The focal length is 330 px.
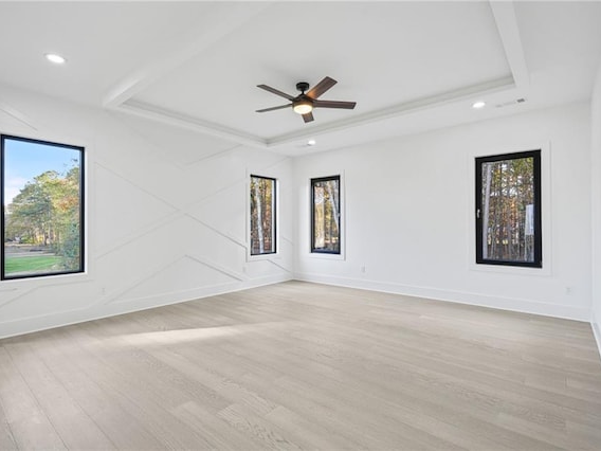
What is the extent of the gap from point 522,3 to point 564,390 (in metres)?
2.79

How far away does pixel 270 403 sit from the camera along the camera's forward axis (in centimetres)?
222

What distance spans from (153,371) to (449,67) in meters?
3.95

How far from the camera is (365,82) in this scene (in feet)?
12.0

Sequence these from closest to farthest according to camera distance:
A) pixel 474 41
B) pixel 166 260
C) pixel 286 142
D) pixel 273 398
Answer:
pixel 273 398 → pixel 474 41 → pixel 166 260 → pixel 286 142

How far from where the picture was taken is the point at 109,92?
12.5 feet

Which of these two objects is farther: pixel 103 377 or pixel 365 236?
pixel 365 236

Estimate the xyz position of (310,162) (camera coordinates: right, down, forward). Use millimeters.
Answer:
(211, -1325, 6871)

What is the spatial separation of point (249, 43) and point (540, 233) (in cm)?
429

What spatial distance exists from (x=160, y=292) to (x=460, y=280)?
179 inches

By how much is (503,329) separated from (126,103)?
5273mm

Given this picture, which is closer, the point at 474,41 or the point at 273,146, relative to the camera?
the point at 474,41

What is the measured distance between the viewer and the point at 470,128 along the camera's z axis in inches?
191

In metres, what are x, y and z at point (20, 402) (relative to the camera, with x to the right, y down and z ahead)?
(-1.92, 1.21, 2.24)

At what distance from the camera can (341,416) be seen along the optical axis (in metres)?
2.07

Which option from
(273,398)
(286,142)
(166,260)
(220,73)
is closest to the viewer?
(273,398)

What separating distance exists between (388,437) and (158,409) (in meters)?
1.47

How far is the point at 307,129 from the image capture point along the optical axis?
17.8 ft

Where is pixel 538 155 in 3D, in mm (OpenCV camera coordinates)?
(3174, -941, 4367)

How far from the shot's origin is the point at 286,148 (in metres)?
6.36

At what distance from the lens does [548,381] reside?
2.50 m

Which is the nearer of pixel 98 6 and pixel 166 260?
pixel 98 6

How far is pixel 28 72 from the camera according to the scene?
3322 mm
